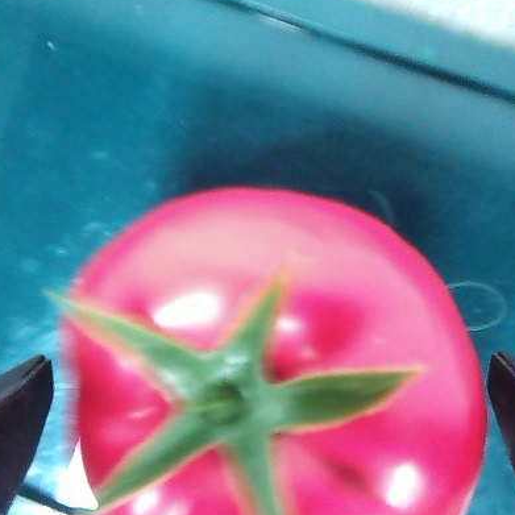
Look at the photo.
1. What vertical offset, in the gripper frame, lies between the tomato and the gripper's approach axis? (in centimeters) Tell me briefly.
Move 2.0 centimeters up.
2. depth from camera for the tomato
(in centimeters) Tell me briefly.
9.2 centimeters from the camera.
